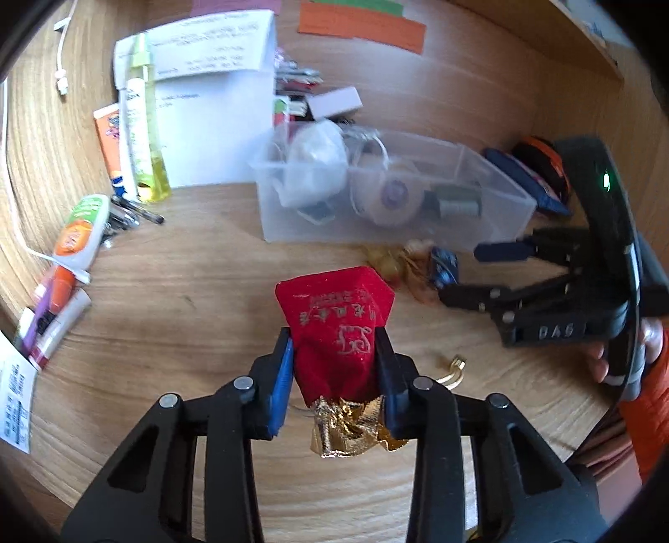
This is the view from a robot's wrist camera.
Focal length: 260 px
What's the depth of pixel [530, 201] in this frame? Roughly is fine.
19 centimeters.
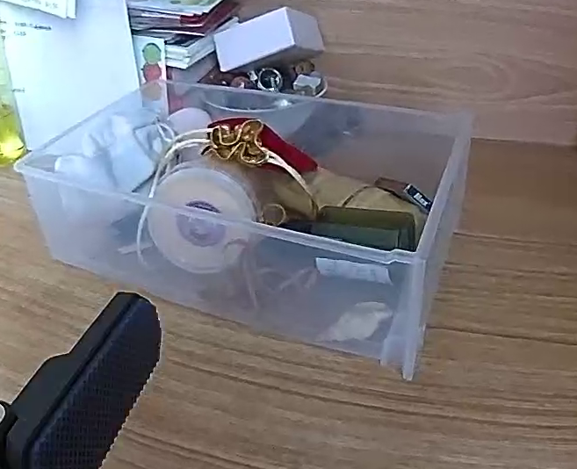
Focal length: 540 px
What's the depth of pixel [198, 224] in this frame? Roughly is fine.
26 centimeters.
